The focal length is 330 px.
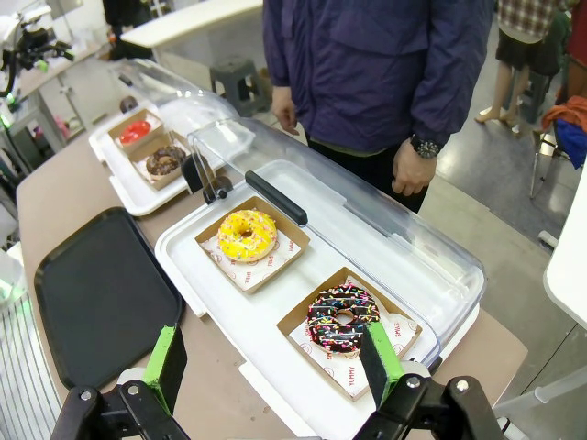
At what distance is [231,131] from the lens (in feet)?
1.791

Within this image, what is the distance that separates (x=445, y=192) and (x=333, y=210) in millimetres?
1360

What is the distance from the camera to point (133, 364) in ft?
1.408

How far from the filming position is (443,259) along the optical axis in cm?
45.9

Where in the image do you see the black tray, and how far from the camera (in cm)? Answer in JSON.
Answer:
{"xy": [102, 293], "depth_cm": 51.8}

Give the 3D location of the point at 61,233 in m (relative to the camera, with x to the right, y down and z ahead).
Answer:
(-0.532, 0.015, 0.631)

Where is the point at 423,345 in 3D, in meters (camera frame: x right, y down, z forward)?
(0.170, 0.156, 0.397)

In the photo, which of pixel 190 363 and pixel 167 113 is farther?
pixel 167 113

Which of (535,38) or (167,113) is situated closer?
(167,113)

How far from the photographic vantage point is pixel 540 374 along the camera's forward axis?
100.7 centimetres

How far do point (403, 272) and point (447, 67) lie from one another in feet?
1.100

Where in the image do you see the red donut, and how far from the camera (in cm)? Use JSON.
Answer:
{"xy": [135, 131], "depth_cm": 77.3}

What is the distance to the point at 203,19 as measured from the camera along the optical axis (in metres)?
1.289

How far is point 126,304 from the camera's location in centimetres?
50.0

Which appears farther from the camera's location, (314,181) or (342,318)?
(314,181)

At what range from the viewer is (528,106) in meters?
2.006

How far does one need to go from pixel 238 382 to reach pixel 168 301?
0.178 metres

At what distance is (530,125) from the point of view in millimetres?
2019

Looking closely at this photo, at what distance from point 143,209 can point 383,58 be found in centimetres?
51.7
